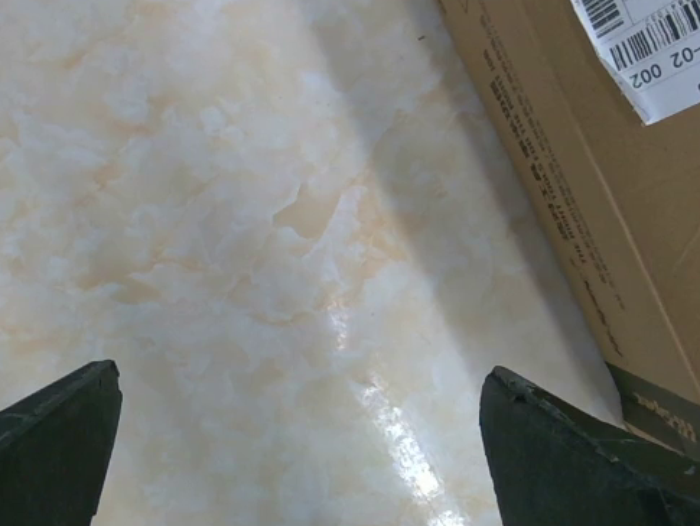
In which direction and by how much should the end effector translate sideways to align with the white barcode label at x=697, y=20? In meters, please.
right: 0.131 m

find the forward offset of the white barcode label at x=697, y=20 from the fingertips along the tool axis
In meters, please.
~0.117 m

